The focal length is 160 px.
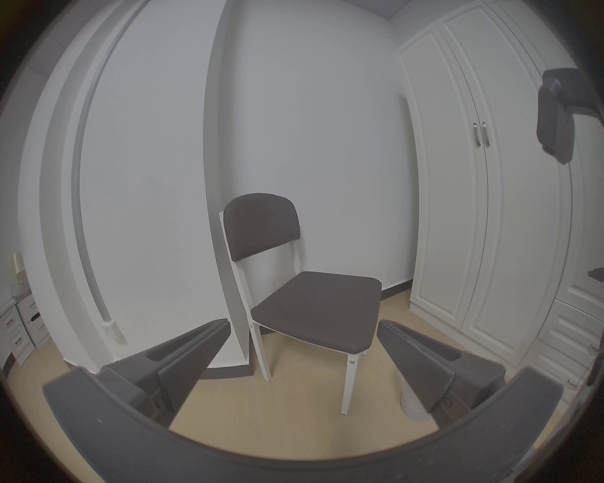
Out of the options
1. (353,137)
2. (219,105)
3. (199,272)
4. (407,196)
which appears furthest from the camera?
(407,196)

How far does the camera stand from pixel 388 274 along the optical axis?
111.4cm

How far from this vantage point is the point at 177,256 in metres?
0.469

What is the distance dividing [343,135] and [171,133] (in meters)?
0.831

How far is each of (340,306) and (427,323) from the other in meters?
0.830

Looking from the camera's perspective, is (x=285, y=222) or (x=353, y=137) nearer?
(x=285, y=222)

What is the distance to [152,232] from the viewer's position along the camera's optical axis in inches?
16.85

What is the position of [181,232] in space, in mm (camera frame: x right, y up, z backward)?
(-394, 30, -460)

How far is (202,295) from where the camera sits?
51.7cm

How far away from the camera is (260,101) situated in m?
0.660

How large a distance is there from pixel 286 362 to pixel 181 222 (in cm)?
79.0

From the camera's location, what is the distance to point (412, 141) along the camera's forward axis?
947 millimetres

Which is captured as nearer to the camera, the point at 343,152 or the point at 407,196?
the point at 343,152

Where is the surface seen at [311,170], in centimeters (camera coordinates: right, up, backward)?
(5.3, 37.5, -81.4)

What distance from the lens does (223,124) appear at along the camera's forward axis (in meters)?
0.645

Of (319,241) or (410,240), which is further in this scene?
(410,240)

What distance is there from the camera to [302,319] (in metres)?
0.433

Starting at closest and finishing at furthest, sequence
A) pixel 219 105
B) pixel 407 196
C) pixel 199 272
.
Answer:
pixel 199 272, pixel 219 105, pixel 407 196

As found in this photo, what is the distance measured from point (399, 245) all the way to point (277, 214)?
0.948 m

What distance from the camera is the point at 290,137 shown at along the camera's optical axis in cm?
74.6

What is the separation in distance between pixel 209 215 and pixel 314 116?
0.751 m

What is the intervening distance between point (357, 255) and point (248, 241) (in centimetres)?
72.7

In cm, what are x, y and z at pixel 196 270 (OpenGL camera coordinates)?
(-36.2, -9.7, -49.6)
